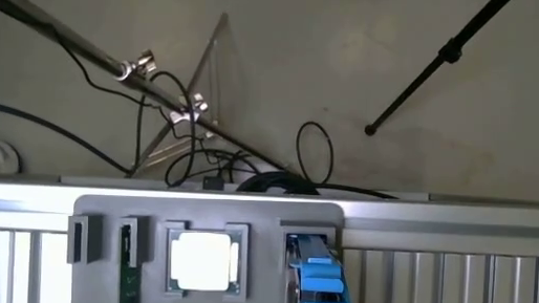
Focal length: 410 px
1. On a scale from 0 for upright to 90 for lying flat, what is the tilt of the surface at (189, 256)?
about 88°
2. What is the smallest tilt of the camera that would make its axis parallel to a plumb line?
about 5°
